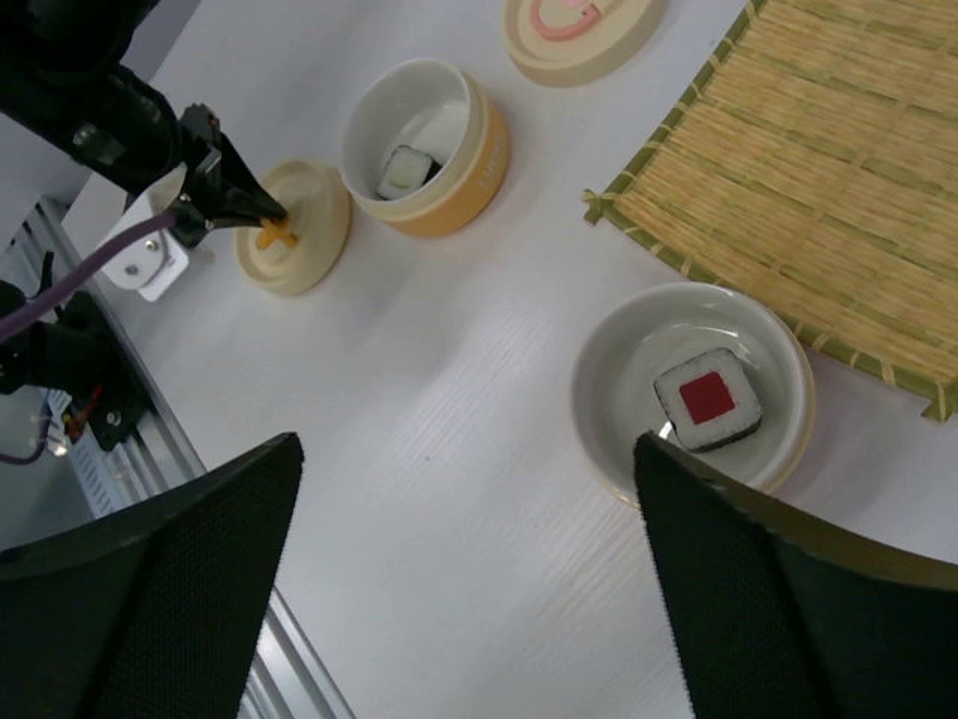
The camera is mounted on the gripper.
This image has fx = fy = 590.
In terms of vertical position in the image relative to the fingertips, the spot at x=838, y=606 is further down.
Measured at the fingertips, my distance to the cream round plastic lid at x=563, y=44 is 35.2 cm.
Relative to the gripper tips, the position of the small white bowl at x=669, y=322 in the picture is higher.
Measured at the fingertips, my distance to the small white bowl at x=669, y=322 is 20.0 cm.
